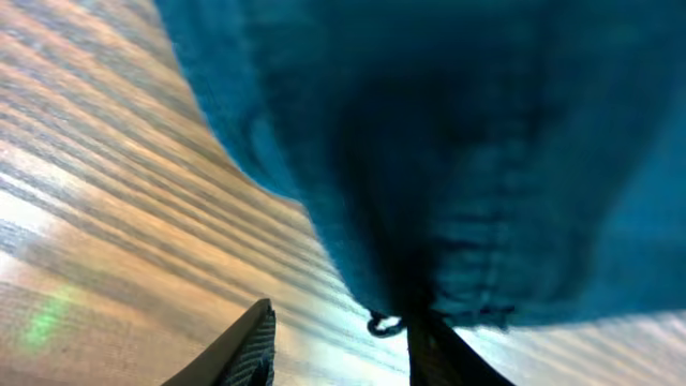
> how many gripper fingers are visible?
Two fingers
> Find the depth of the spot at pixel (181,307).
Depth: 0.139 metres.
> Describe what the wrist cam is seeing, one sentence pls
A blurry close-up of blue fabric lying on a brown wood-look surface with dark stripes, with two black gripper fingers at the bottom edge.
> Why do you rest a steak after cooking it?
Resting lets the juices redistribute so less runs out when you cut it.
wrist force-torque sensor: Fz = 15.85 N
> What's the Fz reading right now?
15.85 N
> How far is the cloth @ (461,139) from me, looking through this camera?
It's about 0.107 metres away.
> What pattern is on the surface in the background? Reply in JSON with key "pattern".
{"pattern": "stripes"}
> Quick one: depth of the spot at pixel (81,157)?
0.101 metres or so.
